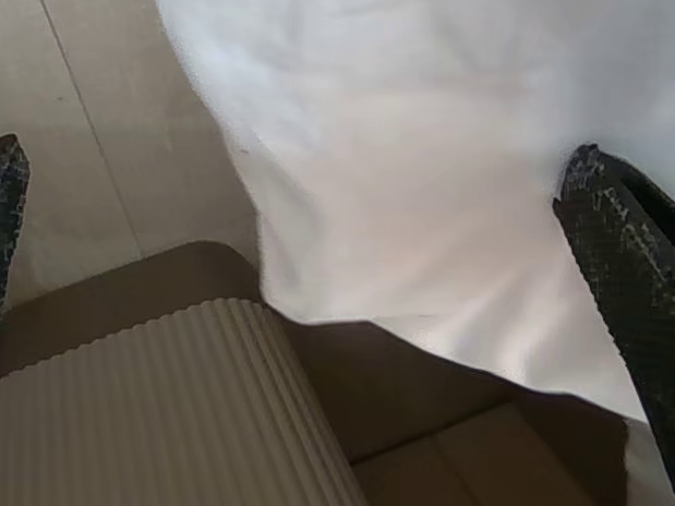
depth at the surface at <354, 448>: 833 mm
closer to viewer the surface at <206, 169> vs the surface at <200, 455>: The surface at <200, 455>
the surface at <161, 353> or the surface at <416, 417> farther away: The surface at <416, 417>
